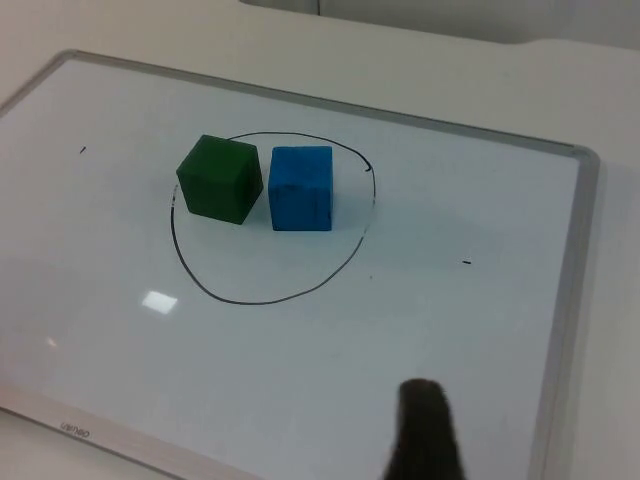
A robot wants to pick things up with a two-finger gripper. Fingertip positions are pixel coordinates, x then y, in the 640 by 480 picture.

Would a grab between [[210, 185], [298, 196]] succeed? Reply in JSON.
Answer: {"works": false, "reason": "finger_hits_object"}

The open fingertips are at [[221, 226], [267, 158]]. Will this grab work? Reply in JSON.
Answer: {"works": true}

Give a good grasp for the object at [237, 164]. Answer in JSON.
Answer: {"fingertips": [[194, 216], [266, 162]]}

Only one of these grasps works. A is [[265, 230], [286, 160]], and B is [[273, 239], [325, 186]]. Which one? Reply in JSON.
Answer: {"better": "A", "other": "finger_hits_object"}

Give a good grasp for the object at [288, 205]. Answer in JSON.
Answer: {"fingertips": [[260, 193], [345, 194]]}

